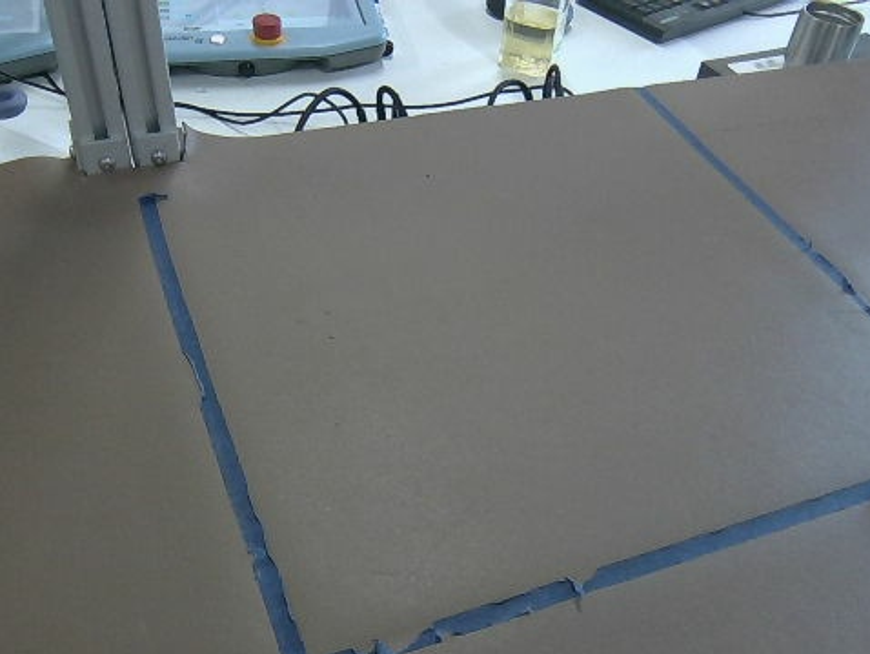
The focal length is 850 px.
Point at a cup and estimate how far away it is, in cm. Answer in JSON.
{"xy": [528, 62], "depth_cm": 88.6}
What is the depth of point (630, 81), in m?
0.88
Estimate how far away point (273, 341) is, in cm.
46.0
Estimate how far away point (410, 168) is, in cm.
58.2
